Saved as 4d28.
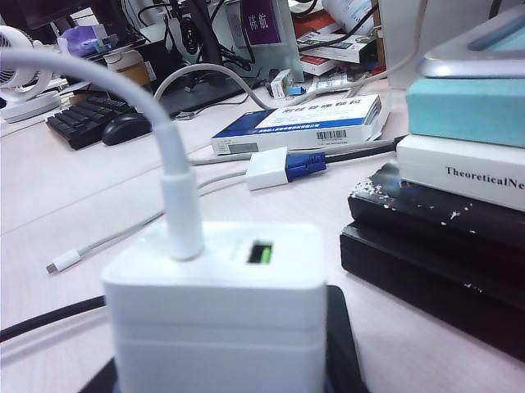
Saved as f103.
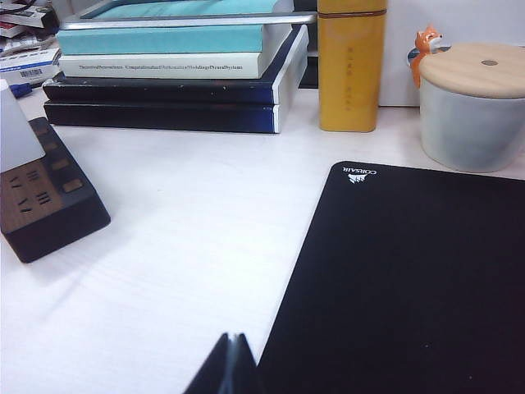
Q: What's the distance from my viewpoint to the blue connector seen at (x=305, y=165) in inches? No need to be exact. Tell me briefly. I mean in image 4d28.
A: Somewhere near 14 inches.
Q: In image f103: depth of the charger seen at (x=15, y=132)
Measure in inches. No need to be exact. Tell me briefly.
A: About 13 inches.
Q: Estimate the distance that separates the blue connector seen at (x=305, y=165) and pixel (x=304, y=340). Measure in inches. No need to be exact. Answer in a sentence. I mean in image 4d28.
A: That's roughly 11 inches.
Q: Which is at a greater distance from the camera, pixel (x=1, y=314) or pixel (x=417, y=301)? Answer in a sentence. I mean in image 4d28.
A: It's pixel (x=1, y=314).
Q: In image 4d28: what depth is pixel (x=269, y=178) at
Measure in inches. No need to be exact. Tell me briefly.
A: Roughly 14 inches.
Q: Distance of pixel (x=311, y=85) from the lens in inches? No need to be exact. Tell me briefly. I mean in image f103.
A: Close to 20 inches.
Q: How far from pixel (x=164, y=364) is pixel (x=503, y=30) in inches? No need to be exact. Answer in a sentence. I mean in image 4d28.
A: The distance is about 10 inches.
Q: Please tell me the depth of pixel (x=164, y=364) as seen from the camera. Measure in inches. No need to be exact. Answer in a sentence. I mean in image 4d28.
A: The depth is 3 inches.
